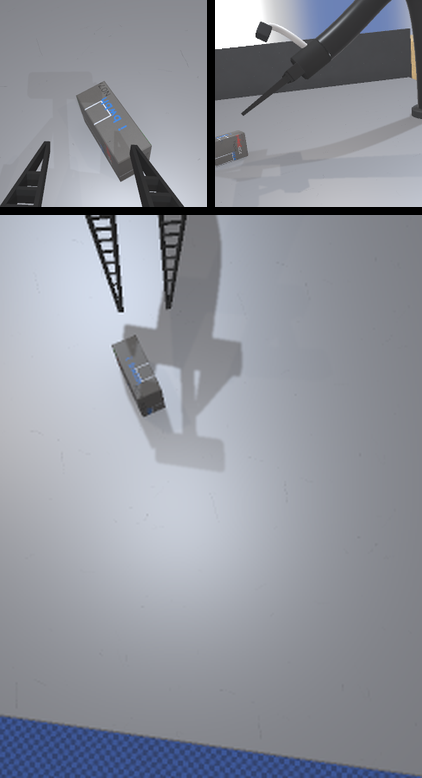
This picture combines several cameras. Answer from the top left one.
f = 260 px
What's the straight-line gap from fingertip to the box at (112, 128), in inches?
2.2
